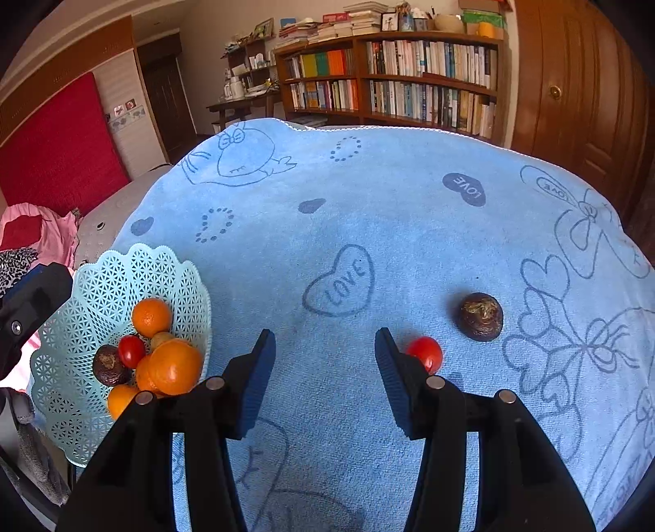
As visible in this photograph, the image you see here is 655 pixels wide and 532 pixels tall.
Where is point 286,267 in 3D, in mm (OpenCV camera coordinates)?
(-36, -2, 239)

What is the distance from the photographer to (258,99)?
161.5 cm

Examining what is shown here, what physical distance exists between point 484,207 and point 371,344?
0.758 feet

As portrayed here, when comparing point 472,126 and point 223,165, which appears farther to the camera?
point 472,126

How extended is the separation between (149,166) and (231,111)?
1342 millimetres

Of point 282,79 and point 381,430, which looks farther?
point 282,79

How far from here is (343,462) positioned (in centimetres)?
12.2

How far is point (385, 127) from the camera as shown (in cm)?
40.4

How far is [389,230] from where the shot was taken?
253 millimetres

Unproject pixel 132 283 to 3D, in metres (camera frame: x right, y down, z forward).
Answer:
(-0.203, 0.014, 0.209)

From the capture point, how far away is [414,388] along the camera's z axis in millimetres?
74

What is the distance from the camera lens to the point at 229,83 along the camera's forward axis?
6.205ft

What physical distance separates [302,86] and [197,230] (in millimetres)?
1829

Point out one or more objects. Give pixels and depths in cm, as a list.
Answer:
- blue towel (409,229): 25.1 cm

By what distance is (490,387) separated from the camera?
5.42 inches

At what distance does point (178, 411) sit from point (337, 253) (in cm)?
19.7

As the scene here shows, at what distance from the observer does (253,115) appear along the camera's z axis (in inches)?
100.50
